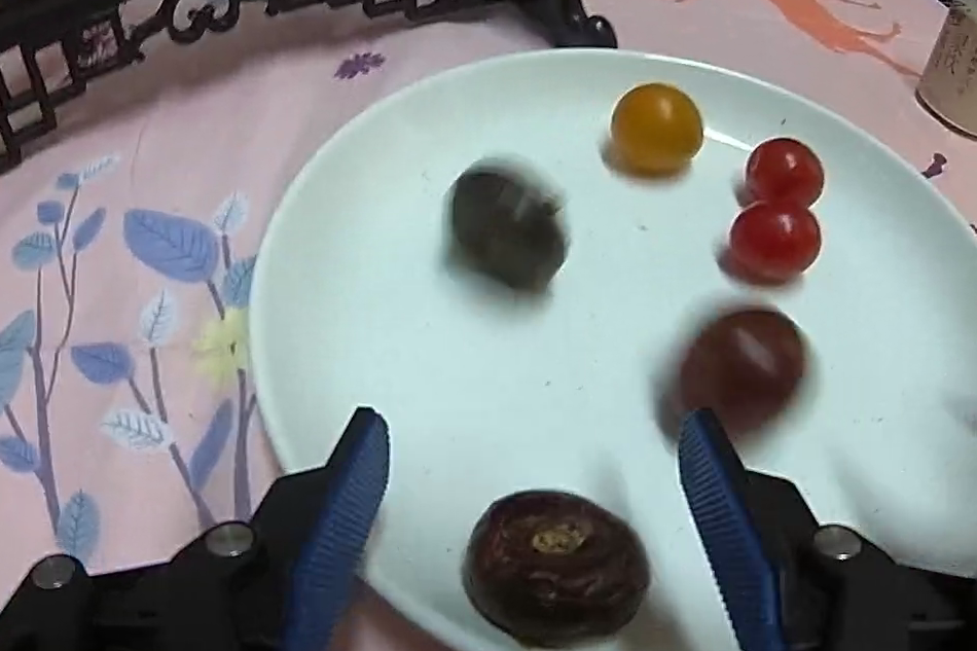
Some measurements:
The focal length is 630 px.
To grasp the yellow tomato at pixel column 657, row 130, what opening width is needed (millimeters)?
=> 39
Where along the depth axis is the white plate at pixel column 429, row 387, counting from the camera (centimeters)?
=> 18.0
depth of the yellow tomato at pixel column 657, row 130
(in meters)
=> 0.238
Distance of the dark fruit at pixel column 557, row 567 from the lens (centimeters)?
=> 11.8
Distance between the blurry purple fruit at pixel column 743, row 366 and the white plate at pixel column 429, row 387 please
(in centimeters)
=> 8.8
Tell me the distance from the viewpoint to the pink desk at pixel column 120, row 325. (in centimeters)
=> 18.3
